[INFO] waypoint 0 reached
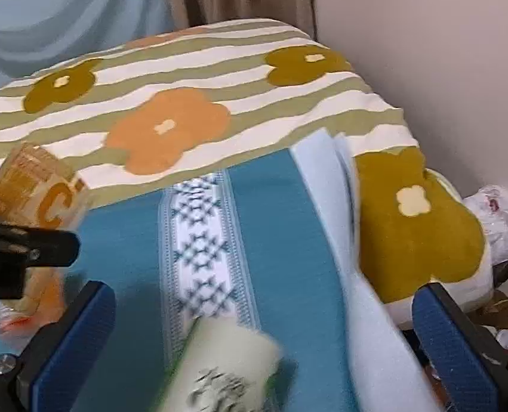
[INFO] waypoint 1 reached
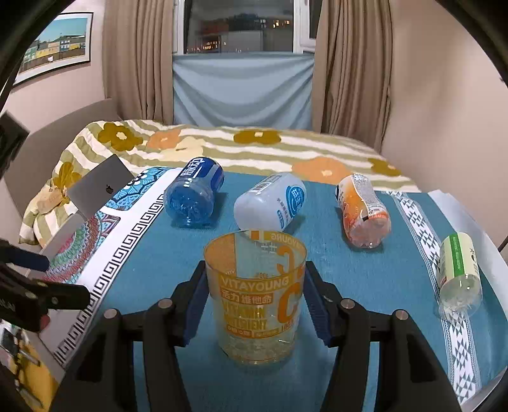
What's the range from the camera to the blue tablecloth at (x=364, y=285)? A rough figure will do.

It's 17 cm away.

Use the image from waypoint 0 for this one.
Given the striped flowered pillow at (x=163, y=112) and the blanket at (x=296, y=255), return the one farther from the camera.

the striped flowered pillow

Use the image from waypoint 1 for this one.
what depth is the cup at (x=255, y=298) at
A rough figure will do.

That's 8 cm.

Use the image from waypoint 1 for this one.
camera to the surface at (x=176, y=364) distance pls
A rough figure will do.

4 cm, roughly.

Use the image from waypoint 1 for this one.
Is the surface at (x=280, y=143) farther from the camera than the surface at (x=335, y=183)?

Yep

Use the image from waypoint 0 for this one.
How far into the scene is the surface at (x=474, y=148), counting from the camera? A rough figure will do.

Roughly 67 cm from the viewpoint.

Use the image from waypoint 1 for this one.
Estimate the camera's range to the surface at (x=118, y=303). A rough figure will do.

It's roughly 15 cm from the lens.

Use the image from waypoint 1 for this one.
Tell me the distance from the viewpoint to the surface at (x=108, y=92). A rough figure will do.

101 cm or so.

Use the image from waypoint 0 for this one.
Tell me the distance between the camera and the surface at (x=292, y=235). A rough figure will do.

Maybe 31 cm.

